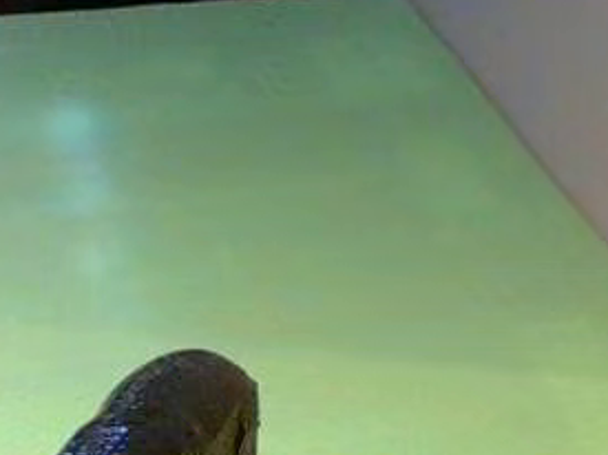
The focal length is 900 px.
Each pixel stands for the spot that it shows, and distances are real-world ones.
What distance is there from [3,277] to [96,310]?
0.188 feet

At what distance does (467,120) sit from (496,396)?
0.822 ft

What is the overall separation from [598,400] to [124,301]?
217 mm

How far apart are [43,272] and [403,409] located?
0.20 meters

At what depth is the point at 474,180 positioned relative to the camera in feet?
1.63

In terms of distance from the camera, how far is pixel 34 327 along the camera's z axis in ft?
1.35

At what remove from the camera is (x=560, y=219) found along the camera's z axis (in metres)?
0.46

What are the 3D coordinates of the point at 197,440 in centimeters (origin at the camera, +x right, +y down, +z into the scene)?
(-0.9, 1.9, 8.1)

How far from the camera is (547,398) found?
0.34 meters

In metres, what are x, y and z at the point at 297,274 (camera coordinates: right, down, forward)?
(-0.002, 0.024, 0.431)

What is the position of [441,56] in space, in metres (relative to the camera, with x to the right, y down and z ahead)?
(0.100, -0.121, 0.650)

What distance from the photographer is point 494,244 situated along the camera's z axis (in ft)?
1.45

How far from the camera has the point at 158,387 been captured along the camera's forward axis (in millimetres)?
89

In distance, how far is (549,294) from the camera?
1.320ft

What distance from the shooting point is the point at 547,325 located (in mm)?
384

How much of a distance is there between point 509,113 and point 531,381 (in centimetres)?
23.5

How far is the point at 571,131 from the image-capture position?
0.46 metres

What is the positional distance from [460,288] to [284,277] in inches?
3.31
